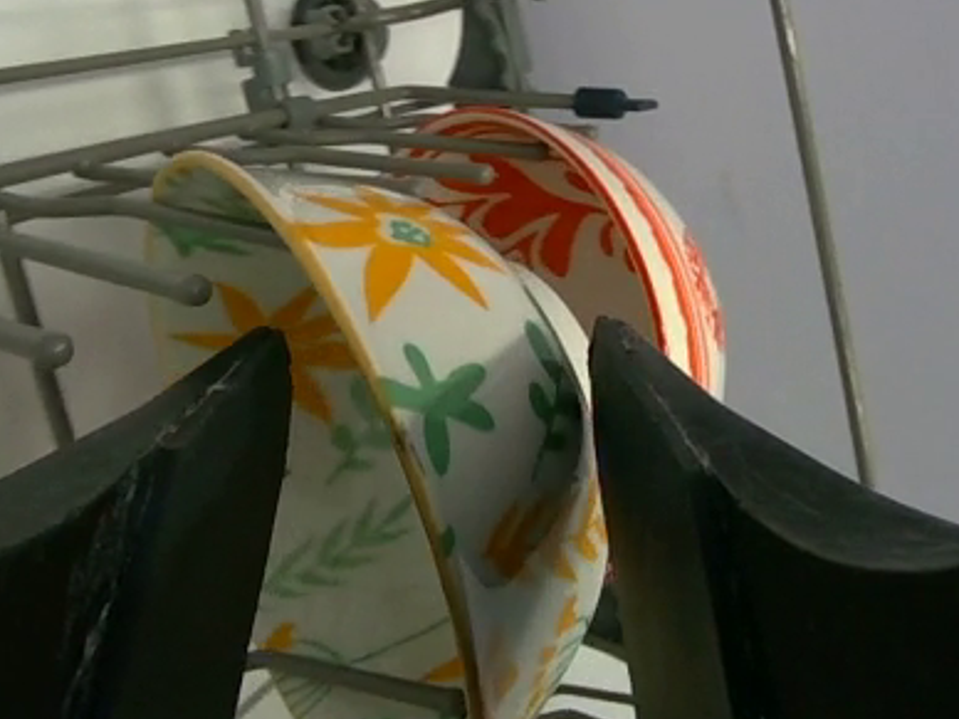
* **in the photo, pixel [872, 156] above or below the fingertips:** Above
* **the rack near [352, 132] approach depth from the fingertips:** 10.6 cm
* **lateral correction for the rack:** Left
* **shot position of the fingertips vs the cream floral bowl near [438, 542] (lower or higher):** Higher
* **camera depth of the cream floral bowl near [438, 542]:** 11.9 cm
